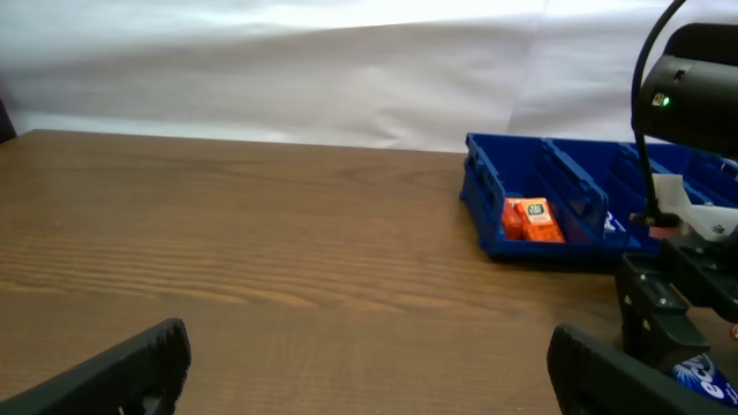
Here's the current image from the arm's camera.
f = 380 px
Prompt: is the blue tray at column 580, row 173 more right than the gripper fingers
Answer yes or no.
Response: Yes

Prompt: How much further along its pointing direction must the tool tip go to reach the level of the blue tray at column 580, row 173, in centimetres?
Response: 30.2

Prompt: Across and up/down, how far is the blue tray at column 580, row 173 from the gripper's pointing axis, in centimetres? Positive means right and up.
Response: 20.7, -6.5

